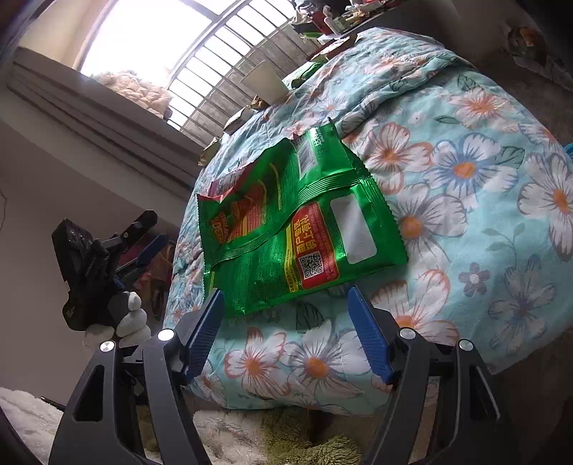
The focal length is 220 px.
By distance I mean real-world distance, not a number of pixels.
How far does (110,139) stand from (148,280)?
98.2cm

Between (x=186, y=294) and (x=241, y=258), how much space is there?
15.9 centimetres

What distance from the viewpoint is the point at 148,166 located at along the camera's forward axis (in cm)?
123.6

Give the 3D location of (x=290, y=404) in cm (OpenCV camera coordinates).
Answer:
(0.6, 15.3, 15.8)

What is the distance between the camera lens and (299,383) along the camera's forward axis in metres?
0.13

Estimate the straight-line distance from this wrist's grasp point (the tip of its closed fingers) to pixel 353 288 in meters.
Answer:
0.04

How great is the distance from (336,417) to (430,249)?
16.6cm

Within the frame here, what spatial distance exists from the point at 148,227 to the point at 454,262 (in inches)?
10.02

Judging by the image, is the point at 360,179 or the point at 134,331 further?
the point at 134,331

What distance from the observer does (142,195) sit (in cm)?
120.3

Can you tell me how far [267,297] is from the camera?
7.15 inches

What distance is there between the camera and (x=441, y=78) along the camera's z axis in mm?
139

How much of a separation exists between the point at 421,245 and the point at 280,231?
115 mm

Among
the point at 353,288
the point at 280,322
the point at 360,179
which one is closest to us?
the point at 353,288

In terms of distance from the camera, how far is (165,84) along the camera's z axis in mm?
1644

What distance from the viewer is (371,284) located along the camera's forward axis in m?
0.13

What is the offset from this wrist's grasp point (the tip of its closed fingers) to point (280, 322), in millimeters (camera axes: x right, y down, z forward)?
(-4, 35, 44)

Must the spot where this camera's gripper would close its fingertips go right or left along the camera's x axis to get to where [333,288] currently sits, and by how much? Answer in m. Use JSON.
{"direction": "right", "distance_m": 0.035}

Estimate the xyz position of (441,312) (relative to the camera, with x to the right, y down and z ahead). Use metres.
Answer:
(0.084, 0.041, 0.091)

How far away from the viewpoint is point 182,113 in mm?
2008

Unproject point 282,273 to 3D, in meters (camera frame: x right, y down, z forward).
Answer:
(-0.002, 0.029, 0.171)

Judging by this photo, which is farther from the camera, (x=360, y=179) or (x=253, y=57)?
(x=253, y=57)

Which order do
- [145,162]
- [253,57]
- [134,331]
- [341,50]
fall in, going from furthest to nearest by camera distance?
[253,57] → [145,162] → [341,50] → [134,331]

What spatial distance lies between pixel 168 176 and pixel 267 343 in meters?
1.51

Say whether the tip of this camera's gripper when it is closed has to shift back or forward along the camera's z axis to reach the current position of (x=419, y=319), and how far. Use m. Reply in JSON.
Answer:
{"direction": "back", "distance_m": 0.030}

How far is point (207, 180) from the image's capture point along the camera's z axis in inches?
17.87

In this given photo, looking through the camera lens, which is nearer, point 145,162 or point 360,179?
point 360,179
